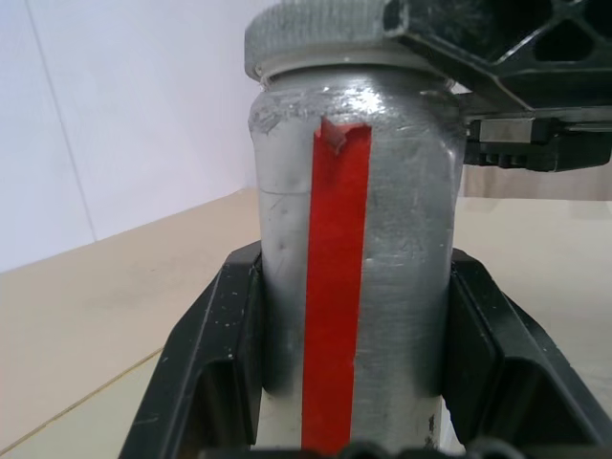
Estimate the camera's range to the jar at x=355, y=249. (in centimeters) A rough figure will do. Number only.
6
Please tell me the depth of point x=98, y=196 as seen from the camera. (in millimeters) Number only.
654
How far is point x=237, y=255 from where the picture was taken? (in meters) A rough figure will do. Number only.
0.08
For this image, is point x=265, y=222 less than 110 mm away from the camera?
yes
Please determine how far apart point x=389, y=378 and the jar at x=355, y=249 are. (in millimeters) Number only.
26
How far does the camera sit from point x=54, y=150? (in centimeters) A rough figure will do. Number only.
60
